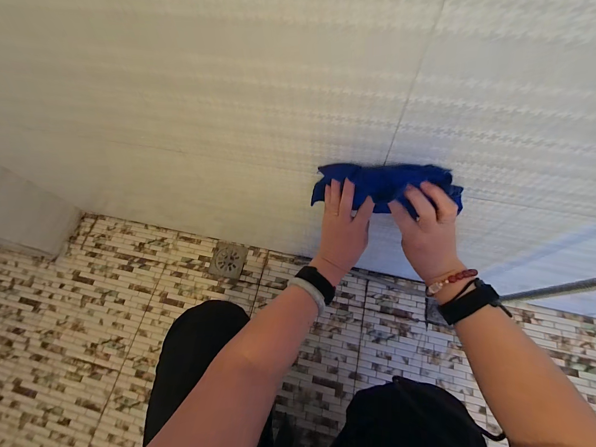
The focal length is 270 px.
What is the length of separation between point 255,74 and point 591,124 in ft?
0.96

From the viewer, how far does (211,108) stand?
0.32 metres

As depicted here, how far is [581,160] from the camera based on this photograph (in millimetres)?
258

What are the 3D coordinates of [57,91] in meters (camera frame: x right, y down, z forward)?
(-0.736, -0.406, 0.828)

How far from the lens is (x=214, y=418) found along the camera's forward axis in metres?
0.23

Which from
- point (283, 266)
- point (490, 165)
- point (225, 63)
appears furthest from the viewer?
point (283, 266)

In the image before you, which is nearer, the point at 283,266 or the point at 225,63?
the point at 225,63

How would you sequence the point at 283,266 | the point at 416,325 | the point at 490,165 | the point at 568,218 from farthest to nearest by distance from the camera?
the point at 283,266 > the point at 416,325 > the point at 568,218 > the point at 490,165

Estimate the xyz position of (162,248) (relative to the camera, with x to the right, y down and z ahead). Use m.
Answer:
(-0.422, 0.078, 0.842)

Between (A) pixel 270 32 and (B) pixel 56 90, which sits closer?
(A) pixel 270 32

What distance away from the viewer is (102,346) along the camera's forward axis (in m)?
0.72

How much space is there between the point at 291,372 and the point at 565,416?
528 mm

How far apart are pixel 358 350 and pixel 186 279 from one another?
51.4 centimetres

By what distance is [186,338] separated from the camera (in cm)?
42.6

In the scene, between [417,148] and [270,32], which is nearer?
[270,32]

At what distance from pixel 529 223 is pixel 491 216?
4.9 cm

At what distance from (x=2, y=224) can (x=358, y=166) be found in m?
1.02

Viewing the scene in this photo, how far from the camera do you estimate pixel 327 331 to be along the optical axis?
703 millimetres

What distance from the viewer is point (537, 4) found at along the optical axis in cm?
16.5

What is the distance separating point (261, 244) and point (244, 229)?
7.3cm

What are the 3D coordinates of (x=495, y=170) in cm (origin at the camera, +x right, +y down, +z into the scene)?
(21.7, -5.9, 29.6)

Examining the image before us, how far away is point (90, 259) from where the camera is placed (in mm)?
842

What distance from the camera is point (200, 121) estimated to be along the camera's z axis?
0.35m
